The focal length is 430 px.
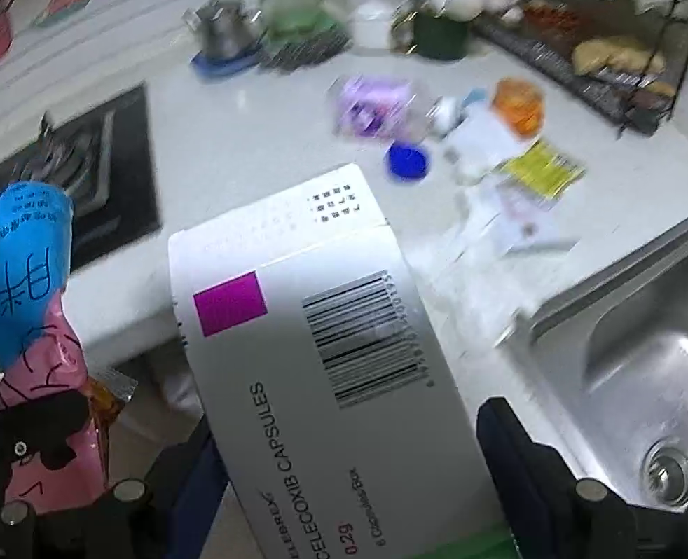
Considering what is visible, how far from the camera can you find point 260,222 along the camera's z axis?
0.119 meters

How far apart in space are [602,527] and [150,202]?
49.0cm

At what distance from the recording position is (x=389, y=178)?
0.437 m

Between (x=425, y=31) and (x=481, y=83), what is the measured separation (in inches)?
4.57

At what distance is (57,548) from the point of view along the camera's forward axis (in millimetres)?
58

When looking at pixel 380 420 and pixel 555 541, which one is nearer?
pixel 555 541

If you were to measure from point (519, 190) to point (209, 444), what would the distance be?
40.4cm

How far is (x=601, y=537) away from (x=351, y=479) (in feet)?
0.183

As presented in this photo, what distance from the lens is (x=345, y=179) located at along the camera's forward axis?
12.0 cm

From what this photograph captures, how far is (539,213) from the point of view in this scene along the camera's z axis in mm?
395

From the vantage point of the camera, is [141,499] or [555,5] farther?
[555,5]

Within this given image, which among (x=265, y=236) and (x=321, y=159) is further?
(x=321, y=159)

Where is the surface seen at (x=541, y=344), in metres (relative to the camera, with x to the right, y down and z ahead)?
(0.156, 0.050, 0.313)

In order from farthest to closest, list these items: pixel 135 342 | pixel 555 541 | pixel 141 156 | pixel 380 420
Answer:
pixel 141 156 > pixel 135 342 > pixel 380 420 > pixel 555 541

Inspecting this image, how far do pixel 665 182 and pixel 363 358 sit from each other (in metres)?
0.519

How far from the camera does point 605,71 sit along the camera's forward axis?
0.452m

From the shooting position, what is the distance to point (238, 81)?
59.5 cm

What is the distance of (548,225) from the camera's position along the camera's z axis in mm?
385

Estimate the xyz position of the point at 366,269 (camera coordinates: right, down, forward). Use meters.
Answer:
(0.006, -0.003, 0.109)

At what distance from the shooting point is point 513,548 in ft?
0.261

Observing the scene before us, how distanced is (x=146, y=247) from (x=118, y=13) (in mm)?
482

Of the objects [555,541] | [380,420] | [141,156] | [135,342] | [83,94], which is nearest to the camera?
[555,541]

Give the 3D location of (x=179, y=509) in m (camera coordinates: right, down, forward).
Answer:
(-0.033, 0.045, 0.071)
